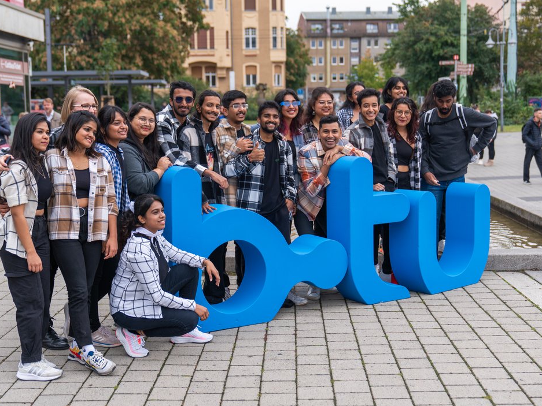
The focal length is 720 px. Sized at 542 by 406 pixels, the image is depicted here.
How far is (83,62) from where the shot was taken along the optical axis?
34.6 metres

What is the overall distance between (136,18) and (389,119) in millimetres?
28720

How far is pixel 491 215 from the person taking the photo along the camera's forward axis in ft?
37.9

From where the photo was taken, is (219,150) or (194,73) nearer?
(219,150)

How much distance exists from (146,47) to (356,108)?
95.6ft

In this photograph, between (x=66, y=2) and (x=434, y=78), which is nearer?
(x=66, y=2)

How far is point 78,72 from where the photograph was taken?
88.8ft

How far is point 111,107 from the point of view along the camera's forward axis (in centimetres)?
514

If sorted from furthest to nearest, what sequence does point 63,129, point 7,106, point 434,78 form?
point 434,78, point 7,106, point 63,129

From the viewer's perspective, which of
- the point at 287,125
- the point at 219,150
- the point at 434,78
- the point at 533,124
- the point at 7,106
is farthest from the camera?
the point at 434,78

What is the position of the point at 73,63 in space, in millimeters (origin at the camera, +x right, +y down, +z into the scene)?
(-9511, -6720, 34817)

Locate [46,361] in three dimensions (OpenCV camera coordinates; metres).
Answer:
(-1.50, 1.06, 4.82)

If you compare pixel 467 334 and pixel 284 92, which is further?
pixel 284 92

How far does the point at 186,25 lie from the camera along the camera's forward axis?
3882 cm

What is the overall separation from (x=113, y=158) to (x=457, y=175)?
3748 millimetres

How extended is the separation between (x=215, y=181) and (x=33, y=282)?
5.97 ft

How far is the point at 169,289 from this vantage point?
5.20 m

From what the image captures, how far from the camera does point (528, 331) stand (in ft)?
18.1

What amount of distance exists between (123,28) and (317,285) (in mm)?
29796

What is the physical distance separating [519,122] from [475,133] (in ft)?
121

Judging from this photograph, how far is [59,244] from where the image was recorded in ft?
15.5

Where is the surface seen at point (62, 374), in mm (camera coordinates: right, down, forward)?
(-1382, 1140, 4766)

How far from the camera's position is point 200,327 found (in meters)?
5.62
